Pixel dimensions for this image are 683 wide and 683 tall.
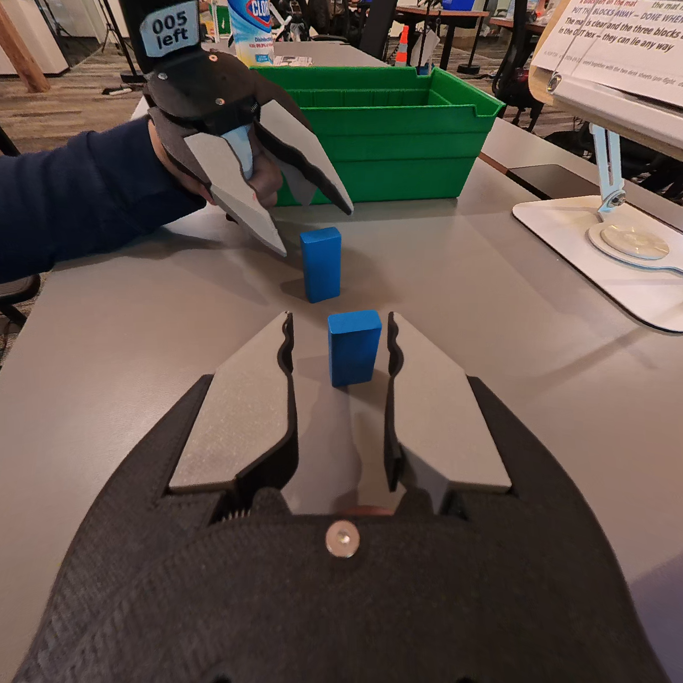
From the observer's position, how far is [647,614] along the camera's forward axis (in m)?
0.133

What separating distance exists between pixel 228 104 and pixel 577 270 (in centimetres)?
35.0

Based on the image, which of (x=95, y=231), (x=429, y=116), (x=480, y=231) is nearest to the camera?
(x=95, y=231)

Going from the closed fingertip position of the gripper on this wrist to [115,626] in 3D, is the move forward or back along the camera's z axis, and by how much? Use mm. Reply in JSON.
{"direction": "back", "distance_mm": 112}

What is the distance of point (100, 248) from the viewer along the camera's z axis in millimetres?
291

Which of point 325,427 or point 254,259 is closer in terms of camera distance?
point 325,427

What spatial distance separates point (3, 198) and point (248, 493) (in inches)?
14.18

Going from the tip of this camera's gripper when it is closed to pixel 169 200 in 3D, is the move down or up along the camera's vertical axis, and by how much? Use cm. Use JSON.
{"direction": "up", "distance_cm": 12.4}

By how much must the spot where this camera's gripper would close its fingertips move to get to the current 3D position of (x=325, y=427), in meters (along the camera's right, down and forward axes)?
(-0.010, 0.070, 0.033)

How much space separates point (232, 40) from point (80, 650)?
71.14 inches

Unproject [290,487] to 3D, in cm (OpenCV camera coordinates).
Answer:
(-2.9, 8.3, 16.3)

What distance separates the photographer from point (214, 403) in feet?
0.268

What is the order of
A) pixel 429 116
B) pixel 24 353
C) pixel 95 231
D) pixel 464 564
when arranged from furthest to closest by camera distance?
pixel 429 116 → pixel 95 231 → pixel 24 353 → pixel 464 564

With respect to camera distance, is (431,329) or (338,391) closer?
(338,391)

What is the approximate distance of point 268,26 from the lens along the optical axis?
0.601 m

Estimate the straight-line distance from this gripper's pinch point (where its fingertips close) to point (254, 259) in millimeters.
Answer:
183

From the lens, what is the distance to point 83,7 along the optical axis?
4306 millimetres

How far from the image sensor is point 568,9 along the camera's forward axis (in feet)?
0.867

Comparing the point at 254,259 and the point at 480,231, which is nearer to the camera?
the point at 254,259

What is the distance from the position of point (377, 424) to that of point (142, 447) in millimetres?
142

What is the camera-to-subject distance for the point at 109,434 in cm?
18.0

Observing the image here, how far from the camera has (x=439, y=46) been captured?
177.30 inches

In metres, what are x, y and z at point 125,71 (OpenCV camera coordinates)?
(-3.045, -3.796, 4.031)

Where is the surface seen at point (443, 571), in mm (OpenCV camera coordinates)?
(16, 37, 46)

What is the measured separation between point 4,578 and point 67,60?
6.818m

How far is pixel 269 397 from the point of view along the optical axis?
0.084m

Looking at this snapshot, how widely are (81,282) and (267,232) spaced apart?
208 mm
